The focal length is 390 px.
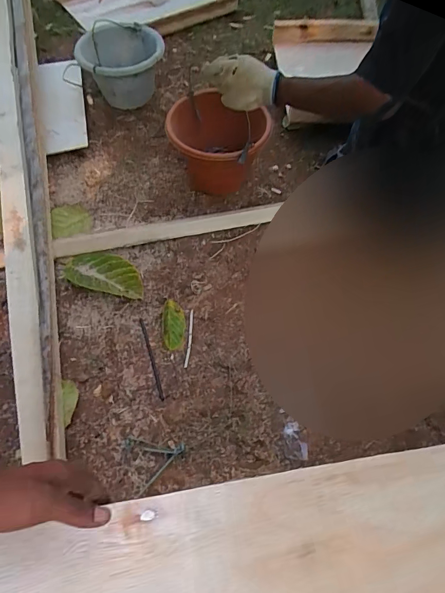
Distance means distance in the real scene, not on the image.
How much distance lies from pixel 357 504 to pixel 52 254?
0.768 m

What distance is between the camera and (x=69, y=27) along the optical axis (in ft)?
4.691

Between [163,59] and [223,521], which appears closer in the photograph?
[223,521]

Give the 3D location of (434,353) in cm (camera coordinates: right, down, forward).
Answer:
(46.1, 12.4, 84.6)

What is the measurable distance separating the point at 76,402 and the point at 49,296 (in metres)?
0.242

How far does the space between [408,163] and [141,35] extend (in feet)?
3.385

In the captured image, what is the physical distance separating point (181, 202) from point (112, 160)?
0.859 feet

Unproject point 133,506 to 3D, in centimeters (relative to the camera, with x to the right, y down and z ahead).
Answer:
(-9.3, 22.1, 41.0)

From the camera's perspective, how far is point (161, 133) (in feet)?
3.845

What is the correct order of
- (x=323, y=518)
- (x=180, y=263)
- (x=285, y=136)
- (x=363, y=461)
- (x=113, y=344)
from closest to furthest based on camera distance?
1. (x=323, y=518)
2. (x=363, y=461)
3. (x=113, y=344)
4. (x=180, y=263)
5. (x=285, y=136)

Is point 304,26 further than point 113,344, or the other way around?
point 304,26

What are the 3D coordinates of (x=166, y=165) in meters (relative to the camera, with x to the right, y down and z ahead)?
(-0.163, -0.381, 1.131)

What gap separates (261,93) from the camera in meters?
0.784

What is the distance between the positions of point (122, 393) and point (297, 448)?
0.366 m

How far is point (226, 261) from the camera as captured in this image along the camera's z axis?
3.104ft

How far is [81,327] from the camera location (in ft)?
2.852

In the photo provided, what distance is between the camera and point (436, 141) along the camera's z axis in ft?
2.305

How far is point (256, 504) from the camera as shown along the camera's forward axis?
46.2cm

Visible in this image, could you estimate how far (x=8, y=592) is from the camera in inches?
13.55

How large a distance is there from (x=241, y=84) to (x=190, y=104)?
0.180 m

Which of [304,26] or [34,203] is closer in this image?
[34,203]

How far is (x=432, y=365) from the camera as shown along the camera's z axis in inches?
32.97

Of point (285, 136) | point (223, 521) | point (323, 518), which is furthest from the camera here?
point (285, 136)
